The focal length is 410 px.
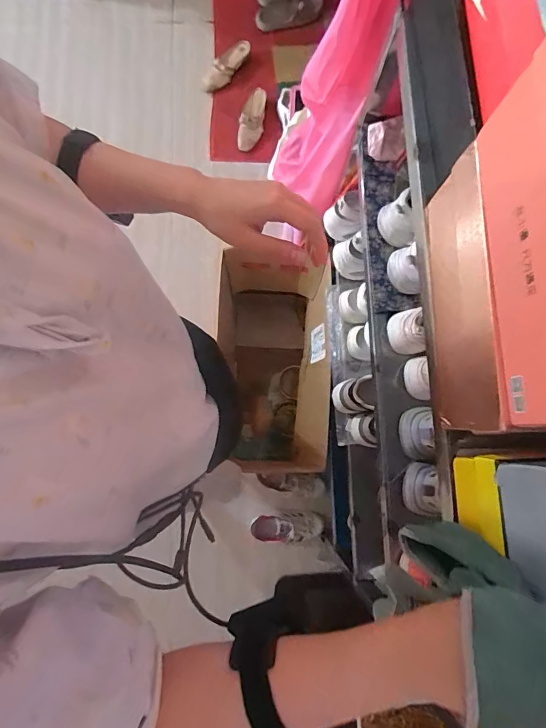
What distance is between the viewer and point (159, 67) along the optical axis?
1.564 meters

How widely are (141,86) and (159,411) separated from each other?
1.682m

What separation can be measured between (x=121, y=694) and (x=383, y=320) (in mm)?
640

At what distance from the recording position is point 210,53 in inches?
60.23

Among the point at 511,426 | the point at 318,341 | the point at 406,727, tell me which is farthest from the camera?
the point at 318,341

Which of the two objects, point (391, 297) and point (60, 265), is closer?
point (60, 265)

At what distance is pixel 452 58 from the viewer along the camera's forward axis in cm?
48.7

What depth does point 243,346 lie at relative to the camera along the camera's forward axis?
4.589ft

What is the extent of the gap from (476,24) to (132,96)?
153.5 cm

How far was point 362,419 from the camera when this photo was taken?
35.86 inches

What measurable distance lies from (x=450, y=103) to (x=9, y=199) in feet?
1.676

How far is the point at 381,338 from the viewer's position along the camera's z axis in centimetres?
75.2

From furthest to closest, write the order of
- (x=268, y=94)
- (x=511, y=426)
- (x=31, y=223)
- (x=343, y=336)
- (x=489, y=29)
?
(x=268, y=94), (x=343, y=336), (x=489, y=29), (x=511, y=426), (x=31, y=223)

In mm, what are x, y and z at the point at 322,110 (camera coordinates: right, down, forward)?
(116, -595, 956)

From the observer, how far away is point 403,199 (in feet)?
2.267

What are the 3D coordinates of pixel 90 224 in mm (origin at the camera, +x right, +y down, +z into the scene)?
(-128, -98, 284)

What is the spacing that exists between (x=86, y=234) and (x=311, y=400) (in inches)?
35.14

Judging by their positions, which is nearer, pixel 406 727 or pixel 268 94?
pixel 406 727

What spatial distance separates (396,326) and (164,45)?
1.544 metres

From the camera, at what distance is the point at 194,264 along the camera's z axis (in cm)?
112.7

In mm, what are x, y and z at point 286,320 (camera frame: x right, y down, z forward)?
(46, -150, 1409)

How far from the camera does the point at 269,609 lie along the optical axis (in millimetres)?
375

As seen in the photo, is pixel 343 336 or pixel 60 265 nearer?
pixel 60 265
